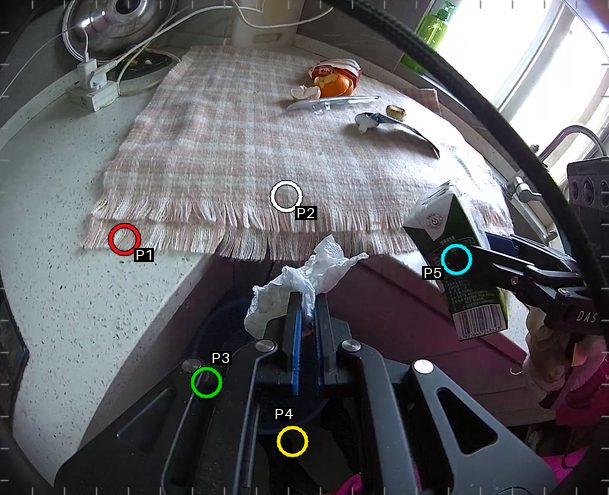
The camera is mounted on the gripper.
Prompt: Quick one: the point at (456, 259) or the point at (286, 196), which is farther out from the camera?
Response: Probably the point at (286, 196).

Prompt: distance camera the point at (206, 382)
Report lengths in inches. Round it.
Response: Maybe 2 inches.

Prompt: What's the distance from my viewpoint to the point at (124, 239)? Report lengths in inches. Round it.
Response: I'd say 6 inches.

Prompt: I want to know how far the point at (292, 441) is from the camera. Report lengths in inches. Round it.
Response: Around 26 inches.

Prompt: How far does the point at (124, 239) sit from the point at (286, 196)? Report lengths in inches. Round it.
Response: They're about 6 inches apart.

